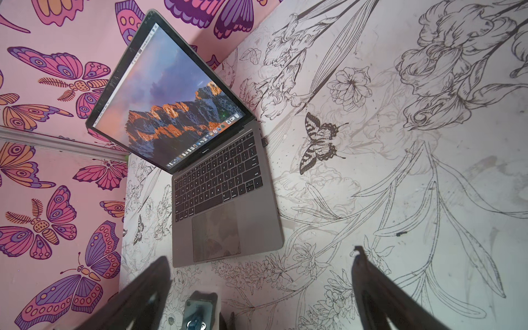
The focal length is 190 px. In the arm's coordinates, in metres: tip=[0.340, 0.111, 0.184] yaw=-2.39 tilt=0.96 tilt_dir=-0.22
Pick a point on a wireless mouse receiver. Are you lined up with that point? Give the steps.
Wireless mouse receiver: pixel (264, 140)
Going straight down, the gripper lands at: (350, 239)
Offset right in the picture ~ -0.122 m
Offset up in the picture ~ 0.147 m
Picture right, in the arm's axes = (cos(yaw), sin(yaw)) = (cos(-2.39), sin(-2.39)) = (-0.731, -0.683)
Picture up, in the arm's axes = (-sin(yaw), cos(yaw)) = (0.683, -0.731)
Move = offset right * picture right + offset up * picture up = -0.122 * (-0.731, -0.683) + 0.147 * (0.683, -0.731) = (0.190, -0.024) m
Goal = tip + move = (0.340, 0.111) + (0.190, -0.024) = (0.530, 0.087) m
Length of the move = sqrt(0.190**2 + (-0.024)**2) = 0.192 m
Lined up (within 0.02 m)? 0.192 >= 0.02, so no
